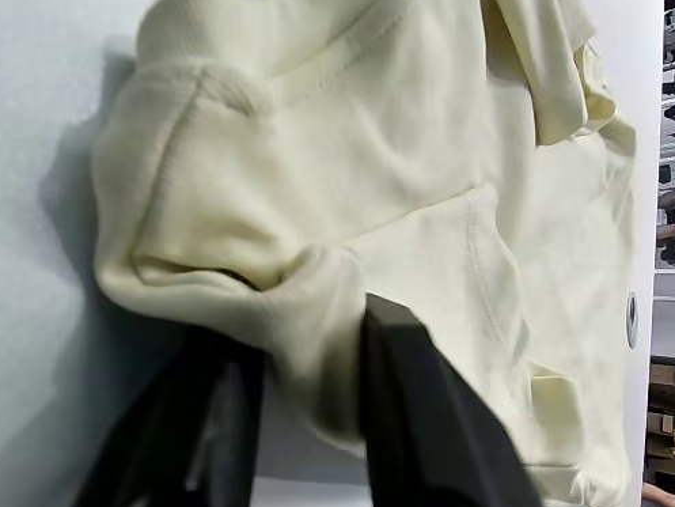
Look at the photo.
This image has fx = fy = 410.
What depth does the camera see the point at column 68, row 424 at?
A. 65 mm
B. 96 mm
A. 65 mm
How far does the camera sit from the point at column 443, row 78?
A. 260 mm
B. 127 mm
B. 127 mm
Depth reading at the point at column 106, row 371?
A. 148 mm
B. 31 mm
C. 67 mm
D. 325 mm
C. 67 mm
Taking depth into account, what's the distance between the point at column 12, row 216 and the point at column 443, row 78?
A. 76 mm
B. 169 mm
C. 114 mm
C. 114 mm
